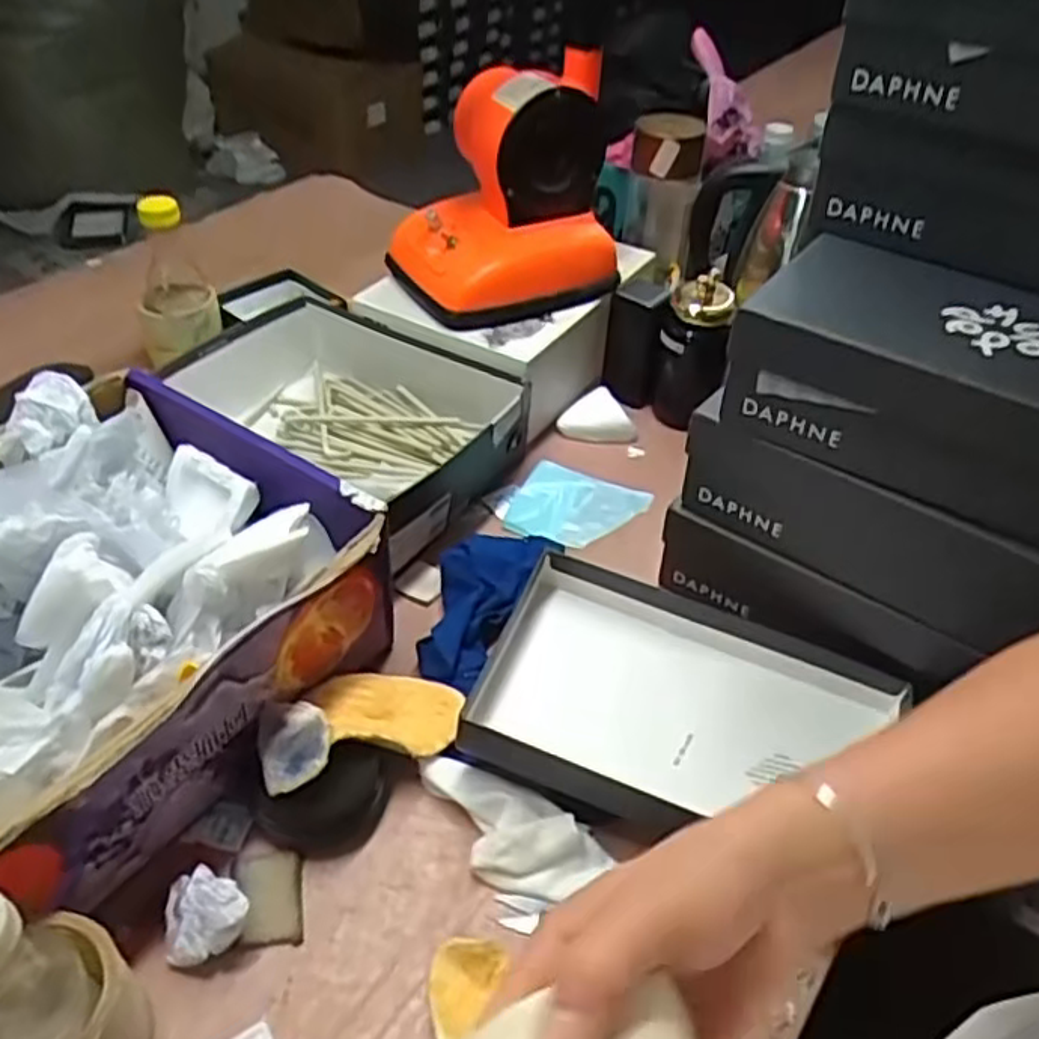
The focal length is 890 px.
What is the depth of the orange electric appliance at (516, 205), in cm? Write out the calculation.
Edge pixels: (498, 66), (498, 326)
Real span ≈ 25.8 cm
Span in pixels = 326 - 66 = 260 px
Distance = focal length × real span / span in pixels = 890 × 25.8 / 260 = 88.3 cm
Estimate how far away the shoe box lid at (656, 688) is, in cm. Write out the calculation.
Edge pixels: (527, 582), (897, 719)
Real span ≈ 31.4 cm
Span in pixels = √((897 - 527)² + (719 - 582)²) = 395 px
Distance = focal length × real span / span in pixels = 890 × 31.4 / 395 = 70.7 cm
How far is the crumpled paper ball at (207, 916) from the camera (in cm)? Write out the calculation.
Edge pixels: (200, 863), (200, 965)
Real span ≈ 6.4 cm
Span in pixels = 965 - 863 = 102 px
Distance = focal length × real span / span in pixels = 890 × 6.4 / 102 = 55.8 cm
